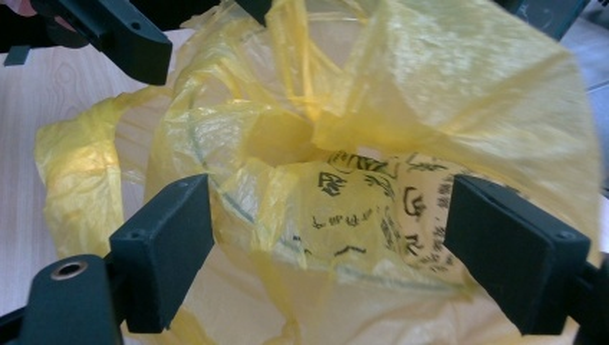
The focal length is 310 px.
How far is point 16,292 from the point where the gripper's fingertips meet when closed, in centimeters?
24.8

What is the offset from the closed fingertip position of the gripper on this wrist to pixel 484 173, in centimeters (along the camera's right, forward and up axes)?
(5.9, 0.3, 0.6)

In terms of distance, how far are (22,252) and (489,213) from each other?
311 mm

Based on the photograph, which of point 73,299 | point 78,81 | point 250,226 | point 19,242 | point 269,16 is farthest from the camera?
point 78,81

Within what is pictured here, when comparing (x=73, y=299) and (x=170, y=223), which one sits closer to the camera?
(x=73, y=299)

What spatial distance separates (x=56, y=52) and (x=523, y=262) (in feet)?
1.768

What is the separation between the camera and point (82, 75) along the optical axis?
386 millimetres

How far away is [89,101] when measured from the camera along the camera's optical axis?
0.357 metres

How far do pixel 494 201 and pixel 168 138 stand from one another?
0.385 ft

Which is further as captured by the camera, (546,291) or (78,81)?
(78,81)

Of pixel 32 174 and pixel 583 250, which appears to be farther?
pixel 32 174

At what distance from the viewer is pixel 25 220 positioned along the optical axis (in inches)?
10.04

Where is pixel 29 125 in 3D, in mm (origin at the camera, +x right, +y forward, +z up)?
(-287, 324, 48)

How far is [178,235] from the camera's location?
0.074m

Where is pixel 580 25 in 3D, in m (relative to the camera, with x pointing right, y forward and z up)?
(2.055, 2.304, 1.089)

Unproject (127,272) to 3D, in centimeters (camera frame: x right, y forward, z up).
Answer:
(-3.6, 6.3, -2.0)

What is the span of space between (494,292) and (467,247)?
0.013 metres

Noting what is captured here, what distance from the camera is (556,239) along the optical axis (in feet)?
0.202

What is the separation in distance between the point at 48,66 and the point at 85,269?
46.2 centimetres

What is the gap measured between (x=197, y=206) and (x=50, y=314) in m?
0.041

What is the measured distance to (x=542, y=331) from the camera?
6.7cm

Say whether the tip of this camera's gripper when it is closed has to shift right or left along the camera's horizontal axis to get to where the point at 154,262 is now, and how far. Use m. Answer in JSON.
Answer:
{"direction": "left", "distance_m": 0.039}

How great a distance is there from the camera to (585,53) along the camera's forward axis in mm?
1990

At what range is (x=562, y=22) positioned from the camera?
143.1 centimetres

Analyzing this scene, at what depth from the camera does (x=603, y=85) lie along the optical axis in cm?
175.5

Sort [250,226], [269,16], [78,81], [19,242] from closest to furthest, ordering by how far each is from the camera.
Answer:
[250,226] < [269,16] < [19,242] < [78,81]

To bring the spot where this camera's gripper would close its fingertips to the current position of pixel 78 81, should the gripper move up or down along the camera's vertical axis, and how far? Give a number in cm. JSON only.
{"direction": "up", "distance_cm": 11.7}
